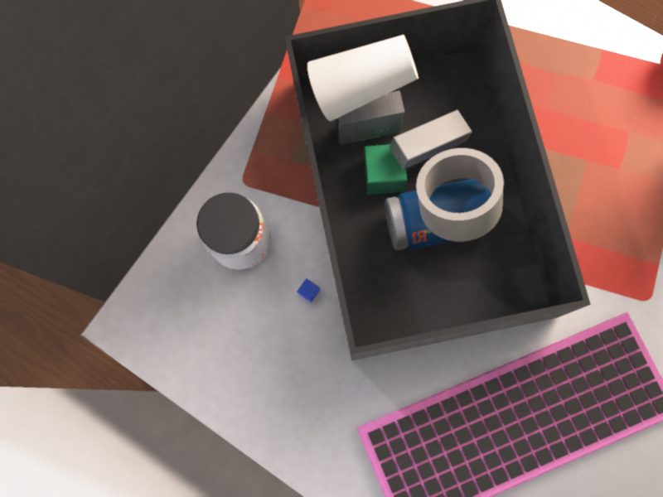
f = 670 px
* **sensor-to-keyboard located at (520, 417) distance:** 784 millimetres.
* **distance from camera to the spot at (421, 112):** 887 millimetres.
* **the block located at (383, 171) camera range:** 820 millimetres.
